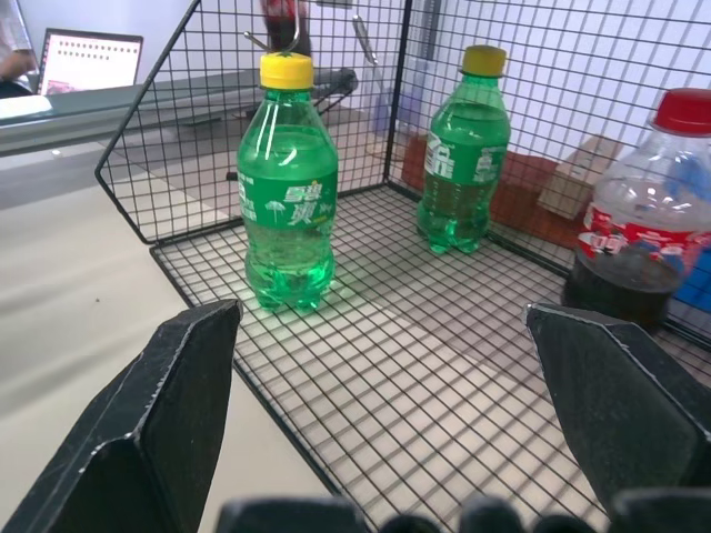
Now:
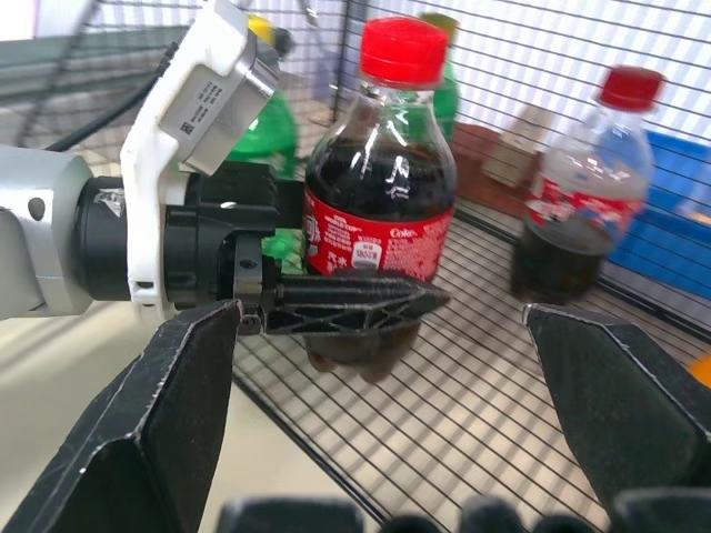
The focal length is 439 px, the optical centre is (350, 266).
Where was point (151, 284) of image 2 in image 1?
moved
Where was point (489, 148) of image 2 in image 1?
[544, 179]
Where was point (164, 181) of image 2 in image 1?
moved
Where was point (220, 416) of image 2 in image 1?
on the gripper
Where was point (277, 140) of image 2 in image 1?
[316, 169]
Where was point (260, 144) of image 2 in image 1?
[299, 173]
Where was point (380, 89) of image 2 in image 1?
moved
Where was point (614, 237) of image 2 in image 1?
[681, 273]
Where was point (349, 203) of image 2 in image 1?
moved
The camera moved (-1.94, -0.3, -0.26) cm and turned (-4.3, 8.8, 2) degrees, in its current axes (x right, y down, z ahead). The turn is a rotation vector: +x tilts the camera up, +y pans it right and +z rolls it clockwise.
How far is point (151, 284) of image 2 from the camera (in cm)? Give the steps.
Same point in image 1: it moved, so can't triangulate
Estimated depth ≈ 15.4 cm
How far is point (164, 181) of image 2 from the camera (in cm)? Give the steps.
Same point in image 1: it moved, so can't triangulate
Estimated depth ≈ 14.5 cm
